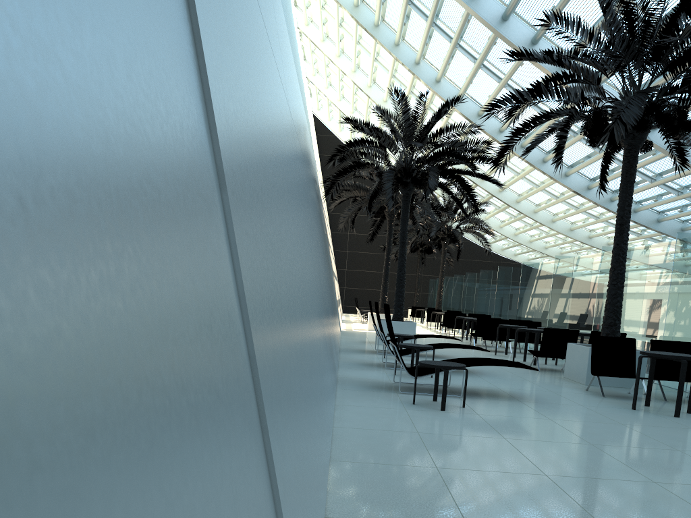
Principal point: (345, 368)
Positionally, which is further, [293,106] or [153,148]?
[293,106]

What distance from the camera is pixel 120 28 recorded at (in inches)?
39.6

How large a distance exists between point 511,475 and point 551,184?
70.0ft

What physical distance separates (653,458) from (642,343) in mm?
7233

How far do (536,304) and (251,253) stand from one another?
17.4 m

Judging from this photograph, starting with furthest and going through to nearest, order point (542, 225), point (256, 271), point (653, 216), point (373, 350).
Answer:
point (542, 225) → point (653, 216) → point (373, 350) → point (256, 271)

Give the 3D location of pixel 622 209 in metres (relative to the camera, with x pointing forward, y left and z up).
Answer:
(10.17, -4.79, 2.75)

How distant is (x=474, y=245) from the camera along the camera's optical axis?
4011 centimetres

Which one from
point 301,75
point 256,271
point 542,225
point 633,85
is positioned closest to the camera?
point 256,271

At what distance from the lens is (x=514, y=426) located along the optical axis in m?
6.12

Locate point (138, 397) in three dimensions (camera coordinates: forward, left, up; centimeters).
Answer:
(83, 29, -4)

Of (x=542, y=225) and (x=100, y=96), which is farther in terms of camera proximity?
(x=542, y=225)

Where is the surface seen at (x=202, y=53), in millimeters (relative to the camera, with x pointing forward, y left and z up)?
(1659, 404, 888)

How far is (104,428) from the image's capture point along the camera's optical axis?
71 cm

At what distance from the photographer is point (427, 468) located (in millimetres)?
4365

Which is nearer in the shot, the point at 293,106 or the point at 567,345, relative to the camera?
the point at 293,106

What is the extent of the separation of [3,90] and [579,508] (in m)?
3.79

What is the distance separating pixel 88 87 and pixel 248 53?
2.39 meters

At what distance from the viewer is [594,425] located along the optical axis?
6.46 metres

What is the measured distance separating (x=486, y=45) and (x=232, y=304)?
17964mm

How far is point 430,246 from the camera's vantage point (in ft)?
120

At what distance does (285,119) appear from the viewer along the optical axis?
17.2ft

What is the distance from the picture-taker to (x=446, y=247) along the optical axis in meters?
28.8
